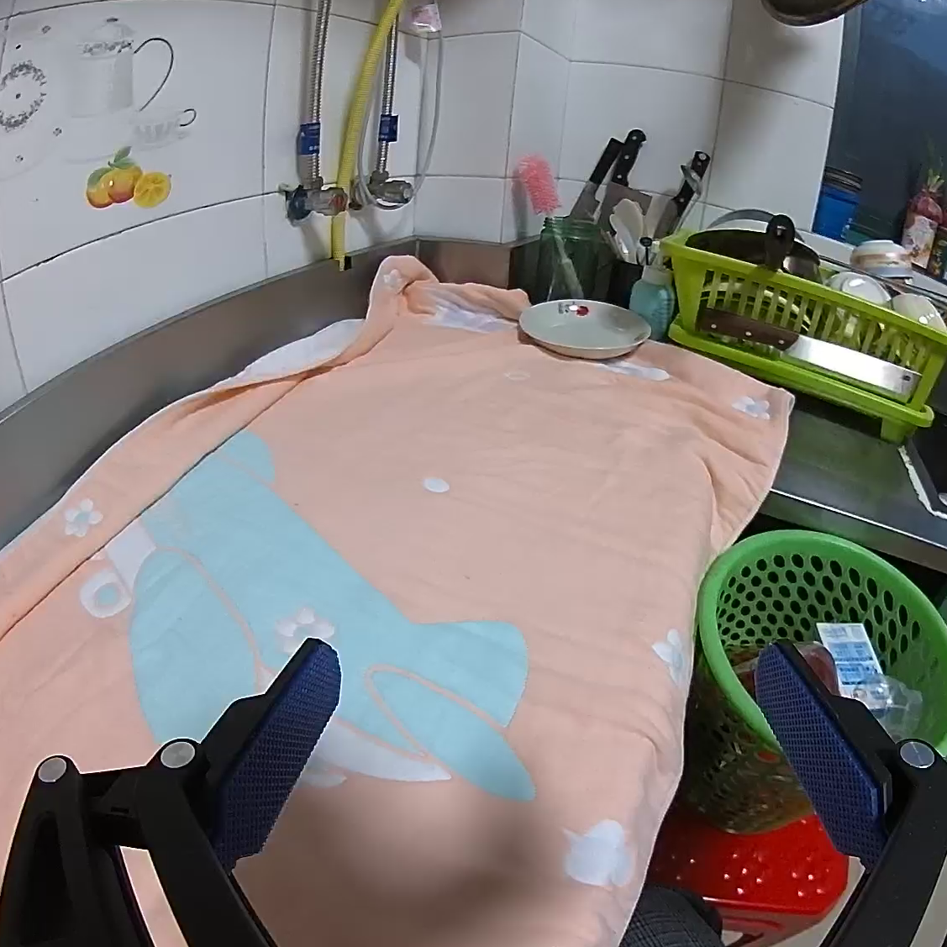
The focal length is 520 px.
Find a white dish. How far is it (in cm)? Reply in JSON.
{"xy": [574, 328], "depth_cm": 72.6}
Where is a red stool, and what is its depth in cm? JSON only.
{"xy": [775, 886], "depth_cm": 39.9}
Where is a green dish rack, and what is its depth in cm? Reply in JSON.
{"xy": [718, 282], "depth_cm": 58.8}
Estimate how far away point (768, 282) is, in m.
0.56
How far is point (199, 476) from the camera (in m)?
0.39
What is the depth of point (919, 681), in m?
0.39
